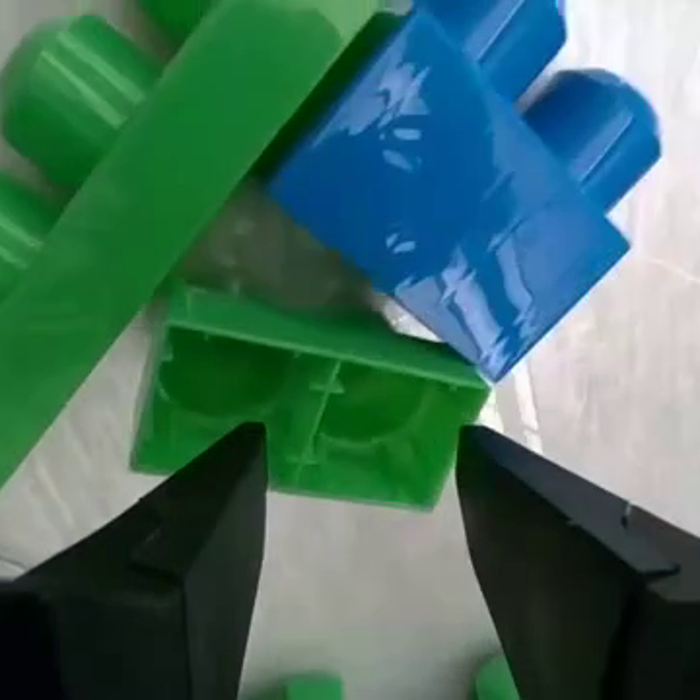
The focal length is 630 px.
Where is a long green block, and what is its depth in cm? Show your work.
Position in the image: (255, 59)
Edges: (72, 203), (164, 275)
Size in pixels = sqrt((164 - 72)^2 + (275 - 203)^2) = 117 px
Actual size ≈ 1.8 cm
Depth = focal length * actual size / size in pixels = 630 * 1.8 / 117 = 9.7 cm
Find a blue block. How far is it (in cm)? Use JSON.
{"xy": [422, 181], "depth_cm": 10.8}
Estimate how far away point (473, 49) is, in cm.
10.4
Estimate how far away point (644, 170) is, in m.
0.122
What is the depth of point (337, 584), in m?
0.192
